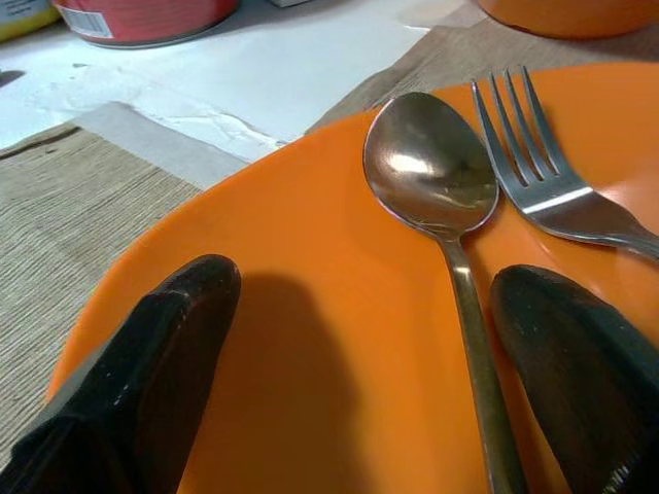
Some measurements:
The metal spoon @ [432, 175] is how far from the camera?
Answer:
Maybe 12.2cm.
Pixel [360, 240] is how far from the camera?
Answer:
Maybe 11.5cm.
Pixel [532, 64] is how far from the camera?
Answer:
Maybe 18.9cm.
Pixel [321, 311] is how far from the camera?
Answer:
Maybe 10.1cm.
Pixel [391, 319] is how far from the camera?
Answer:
Maybe 10.1cm.
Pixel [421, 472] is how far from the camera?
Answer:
Maybe 8.0cm.
